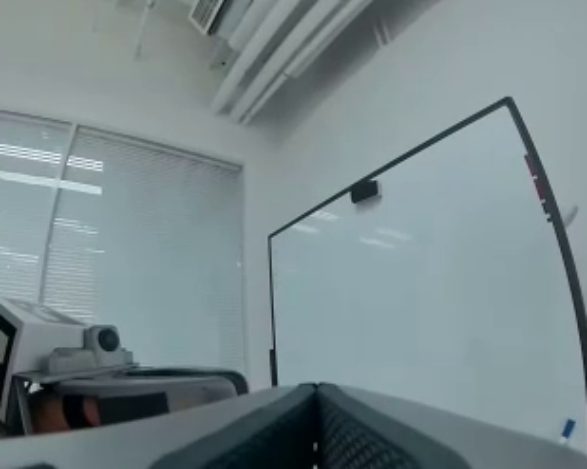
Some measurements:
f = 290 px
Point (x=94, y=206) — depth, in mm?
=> 1414 millimeters.
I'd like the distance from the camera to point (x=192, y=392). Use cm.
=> Close to 13.7 centimeters.
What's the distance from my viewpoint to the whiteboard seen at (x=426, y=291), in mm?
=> 726 millimeters from the camera.
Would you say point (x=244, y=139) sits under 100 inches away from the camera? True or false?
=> true
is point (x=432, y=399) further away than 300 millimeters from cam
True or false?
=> true
